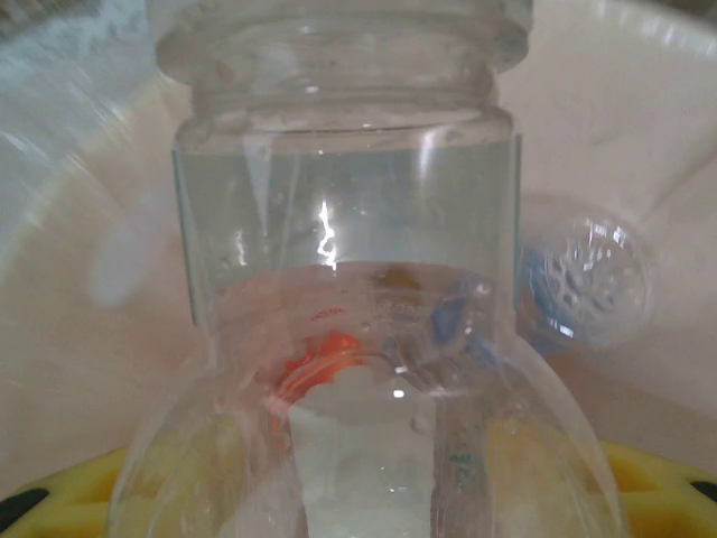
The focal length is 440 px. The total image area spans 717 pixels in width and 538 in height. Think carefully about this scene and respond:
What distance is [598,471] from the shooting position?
71 mm

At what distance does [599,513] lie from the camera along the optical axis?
5.8cm

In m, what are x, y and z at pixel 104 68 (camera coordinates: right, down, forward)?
(-0.279, -0.216, 0.469)

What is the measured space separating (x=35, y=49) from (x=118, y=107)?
12.3 centimetres

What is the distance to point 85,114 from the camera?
454 millimetres

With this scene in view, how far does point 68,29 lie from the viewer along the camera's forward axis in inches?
18.94

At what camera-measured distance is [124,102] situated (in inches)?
18.04

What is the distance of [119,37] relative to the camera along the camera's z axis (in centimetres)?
47.9

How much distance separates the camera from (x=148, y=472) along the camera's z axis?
0.071 m

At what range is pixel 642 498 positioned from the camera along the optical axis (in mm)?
58

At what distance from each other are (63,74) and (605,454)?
58.7cm

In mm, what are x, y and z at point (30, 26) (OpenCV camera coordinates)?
(-371, -272, 486)

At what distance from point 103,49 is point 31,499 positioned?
0.551m

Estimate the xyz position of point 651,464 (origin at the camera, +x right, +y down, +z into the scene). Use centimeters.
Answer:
(4.5, 3.0, 6.7)

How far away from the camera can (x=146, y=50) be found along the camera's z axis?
47.6 cm
